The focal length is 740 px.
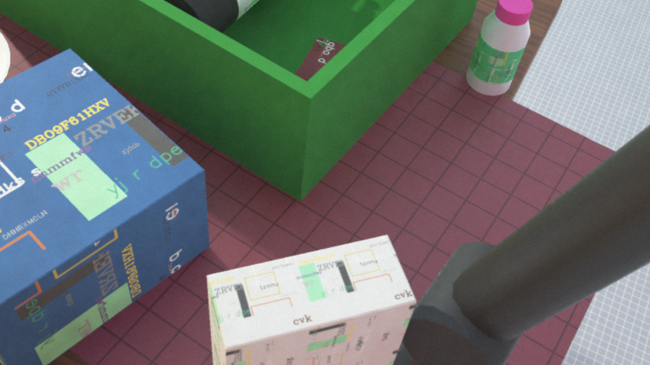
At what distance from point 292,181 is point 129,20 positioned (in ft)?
0.590

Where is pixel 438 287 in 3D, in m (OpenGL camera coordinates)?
(0.060, -0.056, -0.394)

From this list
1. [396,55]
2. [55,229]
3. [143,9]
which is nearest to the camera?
[55,229]

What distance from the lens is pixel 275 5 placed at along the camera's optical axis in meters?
0.749

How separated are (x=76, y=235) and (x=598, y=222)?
1.020 feet

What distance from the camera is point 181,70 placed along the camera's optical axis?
0.586m

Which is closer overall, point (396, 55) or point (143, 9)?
point (143, 9)

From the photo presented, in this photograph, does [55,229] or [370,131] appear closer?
[55,229]

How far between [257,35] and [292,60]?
4.8 cm

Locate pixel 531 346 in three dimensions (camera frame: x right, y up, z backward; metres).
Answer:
(0.151, -0.120, -0.544)

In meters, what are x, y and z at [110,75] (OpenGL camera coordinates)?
(-0.191, 0.095, -0.661)

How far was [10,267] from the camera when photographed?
43.9 centimetres

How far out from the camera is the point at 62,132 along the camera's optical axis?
19.87 inches

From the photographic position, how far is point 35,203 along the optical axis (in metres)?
0.468

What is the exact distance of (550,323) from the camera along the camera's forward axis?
55.7 centimetres

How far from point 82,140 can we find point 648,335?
3.795ft

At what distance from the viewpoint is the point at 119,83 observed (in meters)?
0.659

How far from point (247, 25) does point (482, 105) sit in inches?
9.43

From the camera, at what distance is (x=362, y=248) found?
0.373 metres

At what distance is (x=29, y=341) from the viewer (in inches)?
18.45

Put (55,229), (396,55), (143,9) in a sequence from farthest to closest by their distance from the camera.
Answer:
(396,55)
(143,9)
(55,229)

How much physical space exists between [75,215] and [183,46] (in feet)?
0.541
